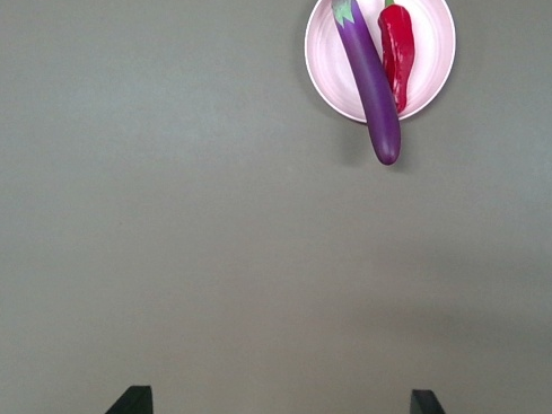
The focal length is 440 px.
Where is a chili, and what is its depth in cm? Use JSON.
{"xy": [396, 47], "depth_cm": 56.1}
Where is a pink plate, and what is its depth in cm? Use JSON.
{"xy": [434, 43], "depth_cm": 58.3}
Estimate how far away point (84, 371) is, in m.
0.698
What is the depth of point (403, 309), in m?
0.659
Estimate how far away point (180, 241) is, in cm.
65.6
